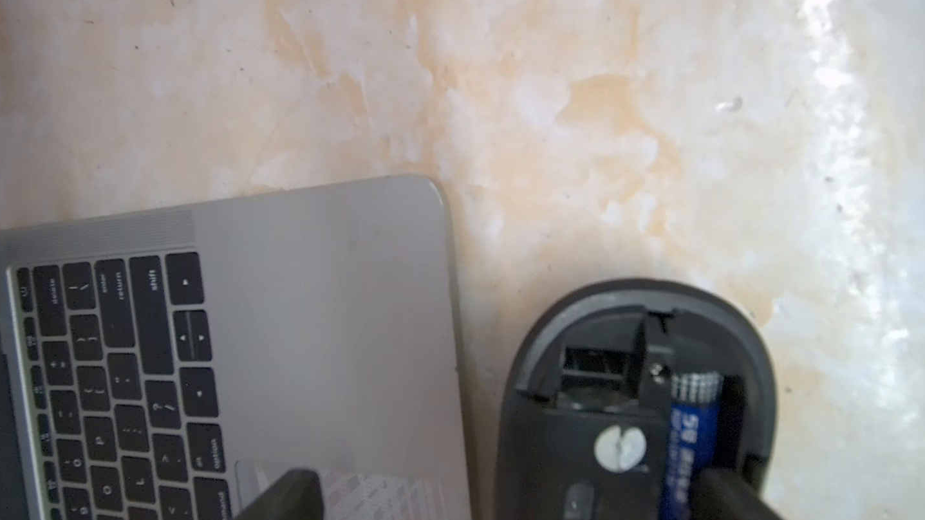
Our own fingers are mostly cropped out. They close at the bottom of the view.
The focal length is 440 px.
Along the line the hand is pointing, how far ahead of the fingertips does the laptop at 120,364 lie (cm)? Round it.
Looks like 7cm.

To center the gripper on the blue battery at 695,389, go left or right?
It's right for the blue battery at 695,389.

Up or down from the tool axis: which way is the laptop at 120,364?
Shift down.

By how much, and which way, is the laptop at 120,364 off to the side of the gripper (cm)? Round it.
Maybe 14cm to the left.

